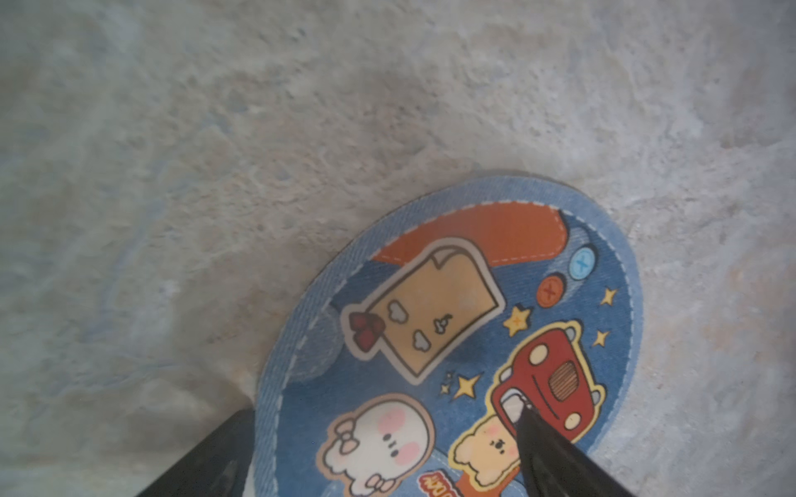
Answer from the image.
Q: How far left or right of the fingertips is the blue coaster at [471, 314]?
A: 0.030 m right or so.
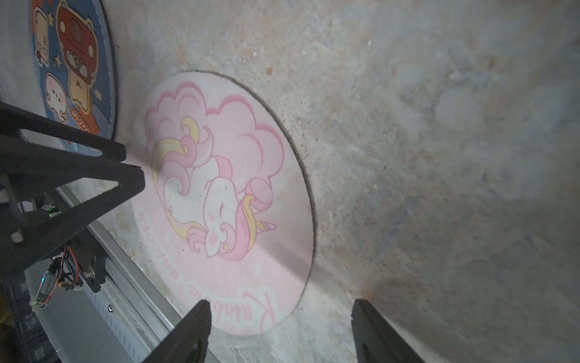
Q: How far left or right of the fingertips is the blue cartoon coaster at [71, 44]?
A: 0.207 m left or so.
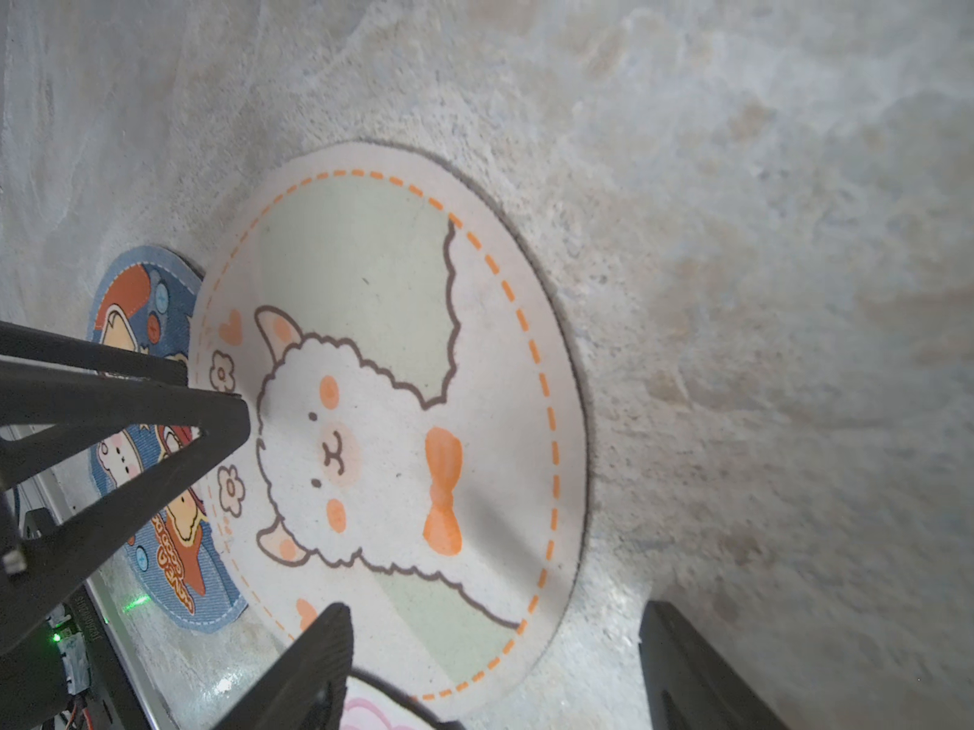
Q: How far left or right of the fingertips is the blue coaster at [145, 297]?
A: 0.179 m left or so.
